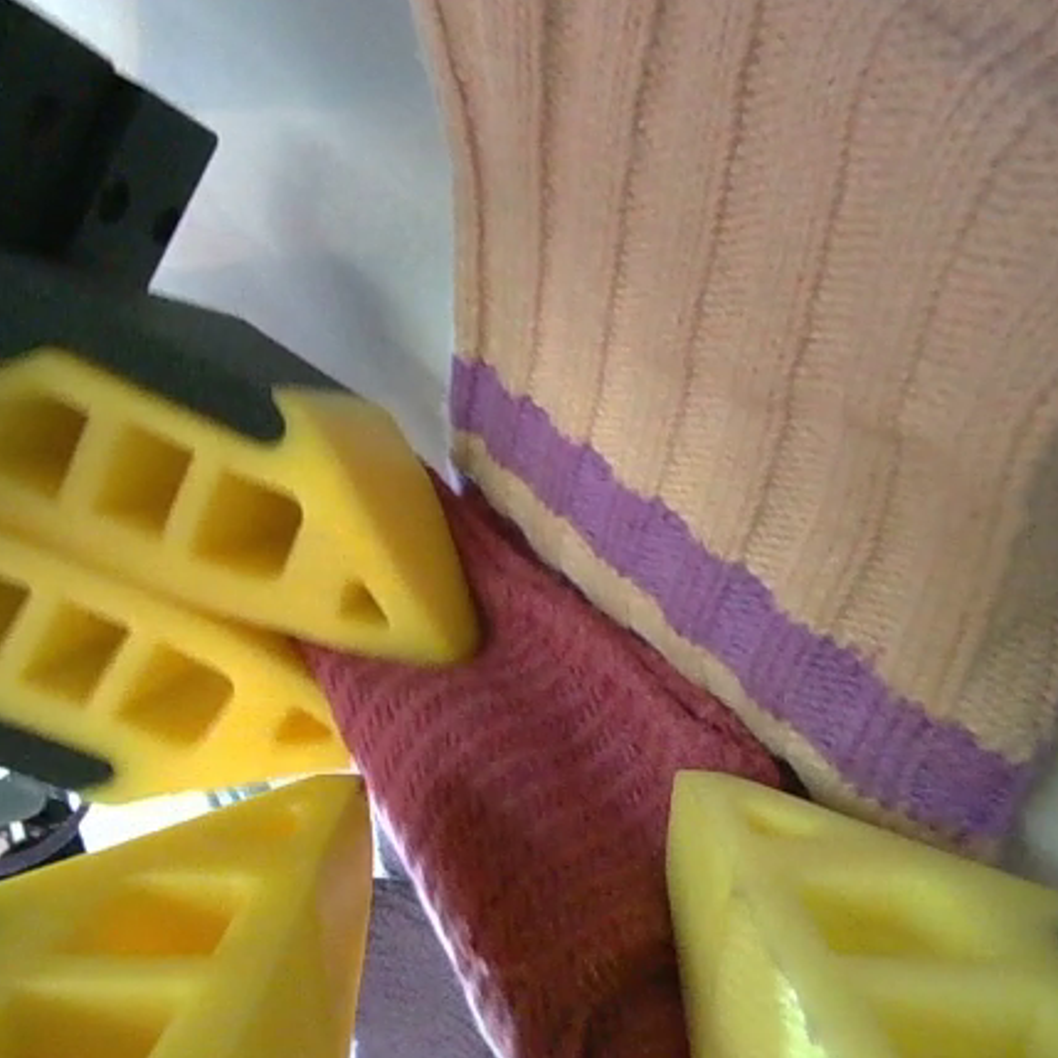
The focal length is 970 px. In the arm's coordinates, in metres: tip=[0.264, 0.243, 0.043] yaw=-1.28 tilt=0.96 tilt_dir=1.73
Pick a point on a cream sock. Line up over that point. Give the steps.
Cream sock: pixel (785, 304)
Spot straight below the gripper: (545, 811)
Gap right in the image ≈ 0.006 m
Gap up in the image ≈ 0.049 m
Image right, in the arm's axes = (cos(yaw), sin(yaw)) = (cos(-1.28), sin(-1.28)) = (0.287, -0.958)
Image up, in the arm's axes = (-sin(yaw), cos(yaw)) = (0.958, 0.287)
Move = gap right × image right + gap up × image up = 0.006 × (0.287, -0.958) + 0.049 × (0.958, 0.287) = (0.049, 0.008) m
New position = tip + move = (0.264, 0.243) + (0.049, 0.008) = (0.313, 0.251) m
Length of the move = √(0.049² + 0.008²) = 0.050 m
Already lined up (within 0.02 m)? 0.050 ≥ 0.02, so no
